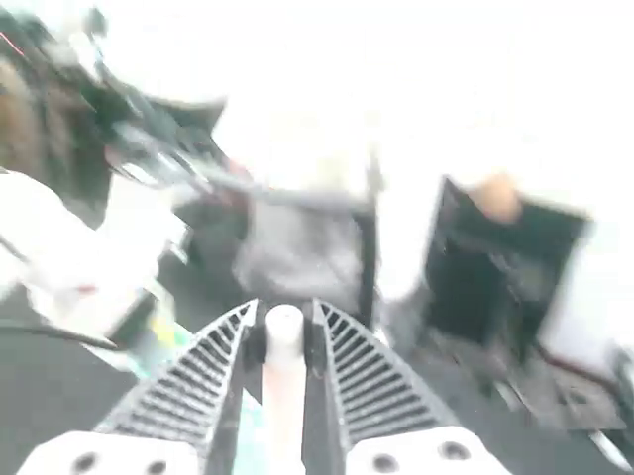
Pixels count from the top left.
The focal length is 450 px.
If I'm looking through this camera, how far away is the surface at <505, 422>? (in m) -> 0.521
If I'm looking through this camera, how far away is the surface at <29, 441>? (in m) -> 0.431
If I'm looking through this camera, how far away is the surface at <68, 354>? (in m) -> 0.541
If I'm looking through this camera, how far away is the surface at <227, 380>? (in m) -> 0.093
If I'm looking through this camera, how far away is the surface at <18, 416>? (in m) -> 0.455
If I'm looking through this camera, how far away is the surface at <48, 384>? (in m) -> 0.498
